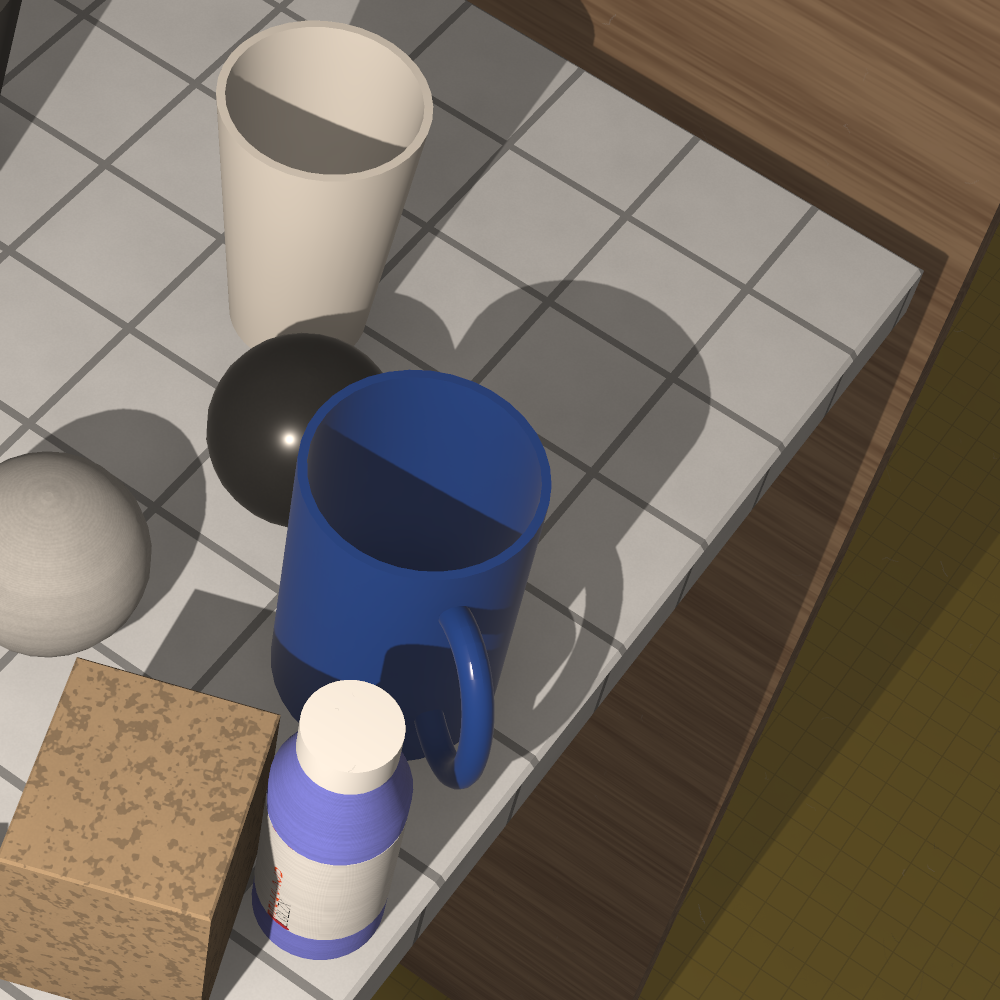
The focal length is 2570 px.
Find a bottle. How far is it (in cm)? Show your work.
Position in the image: (333, 823)
Endpoints: (264, 808), (403, 831)
Size in the image = sqrt((403 - 264)^2 + (831 - 808)^2) = 141 px
Actual size: about 4.1 cm
Distance from the camera = focal length * actual size / size in the image = 2570 * 4.1 / 141 = 74.7 cm
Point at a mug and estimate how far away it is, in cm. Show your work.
Position in the image: (418, 509)
Endpoints: (286, 542), (521, 598)
Size in the image = sqrt((521 - 286)^2 + (598 - 542)^2) = 242 px
Actual size: about 7.5 cm
Distance from the camera = focal length * actual size / size in the image = 2570 * 7.5 / 242 = 79.6 cm
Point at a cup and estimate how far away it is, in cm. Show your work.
Position in the image: (303, 220)
Endpoints: (222, 185), (411, 181)
Size in the image = sqrt((411 - 222)^2 + (185 - 181)^2) = 189 px
Actual size: about 6.5 cm
Distance from the camera = focal length * actual size / size in the image = 2570 * 6.5 / 189 = 88.4 cm
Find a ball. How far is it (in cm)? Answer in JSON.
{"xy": [67, 554], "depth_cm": 80.2}
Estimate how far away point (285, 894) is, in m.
0.774
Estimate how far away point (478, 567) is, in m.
0.760
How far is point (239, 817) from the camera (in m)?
0.735
